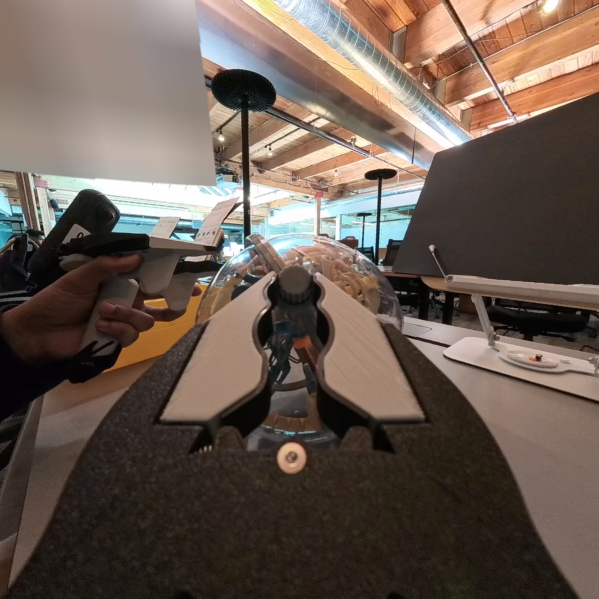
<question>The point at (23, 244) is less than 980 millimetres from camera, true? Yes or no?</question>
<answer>no</answer>
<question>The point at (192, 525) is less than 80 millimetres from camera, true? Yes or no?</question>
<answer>yes</answer>
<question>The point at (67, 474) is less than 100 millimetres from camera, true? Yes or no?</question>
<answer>no</answer>
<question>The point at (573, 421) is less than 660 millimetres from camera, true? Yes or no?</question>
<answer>yes</answer>
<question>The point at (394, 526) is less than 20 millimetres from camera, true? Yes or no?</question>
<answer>no</answer>
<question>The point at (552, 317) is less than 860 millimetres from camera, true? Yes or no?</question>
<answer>no</answer>
